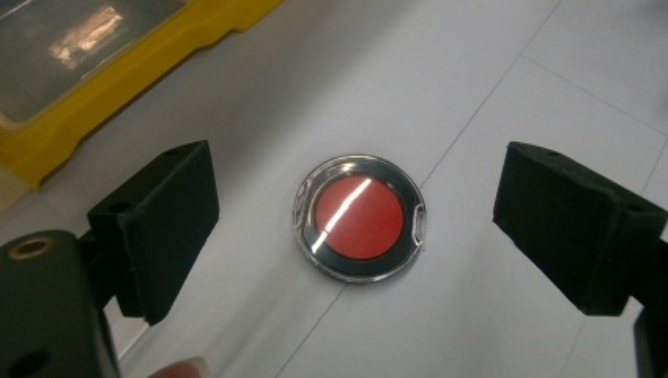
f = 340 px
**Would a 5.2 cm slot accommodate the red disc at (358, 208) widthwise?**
yes

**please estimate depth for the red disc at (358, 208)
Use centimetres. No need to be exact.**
16 cm

